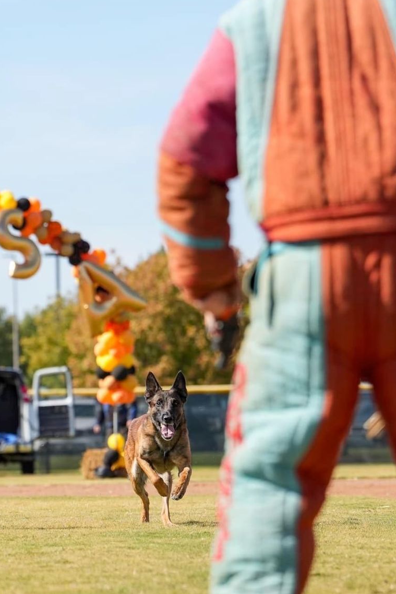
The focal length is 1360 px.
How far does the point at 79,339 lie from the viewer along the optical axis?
6043 centimetres

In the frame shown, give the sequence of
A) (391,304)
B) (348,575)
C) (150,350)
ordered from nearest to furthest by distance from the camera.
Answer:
(391,304)
(348,575)
(150,350)

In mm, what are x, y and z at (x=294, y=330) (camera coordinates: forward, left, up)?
(3955, -280, -98)

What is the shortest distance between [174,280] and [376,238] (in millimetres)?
730

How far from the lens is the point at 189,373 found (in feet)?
183

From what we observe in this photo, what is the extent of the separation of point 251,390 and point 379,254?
55 cm

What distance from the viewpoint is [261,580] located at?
154 inches

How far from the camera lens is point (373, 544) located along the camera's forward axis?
9.29 metres

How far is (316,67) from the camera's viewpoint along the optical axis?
4.02 meters

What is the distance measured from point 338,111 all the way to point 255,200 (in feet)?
1.23

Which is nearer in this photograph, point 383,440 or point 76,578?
point 76,578

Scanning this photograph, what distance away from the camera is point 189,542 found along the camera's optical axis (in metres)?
9.61

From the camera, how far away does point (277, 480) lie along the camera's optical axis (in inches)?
156

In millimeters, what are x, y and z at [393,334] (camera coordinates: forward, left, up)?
(3938, -563, -108)

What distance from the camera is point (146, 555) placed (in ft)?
28.7

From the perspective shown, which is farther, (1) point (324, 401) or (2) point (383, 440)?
(2) point (383, 440)

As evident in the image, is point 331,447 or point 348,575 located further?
point 348,575

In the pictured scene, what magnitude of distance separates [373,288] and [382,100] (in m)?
0.55

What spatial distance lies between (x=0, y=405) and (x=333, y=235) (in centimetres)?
2883

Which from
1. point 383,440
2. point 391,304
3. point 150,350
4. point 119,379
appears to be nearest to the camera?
point 391,304

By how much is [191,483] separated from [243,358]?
15.9 m

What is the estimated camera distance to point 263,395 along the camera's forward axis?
3.99m

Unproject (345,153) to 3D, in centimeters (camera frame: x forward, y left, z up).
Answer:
(395, -43, 41)
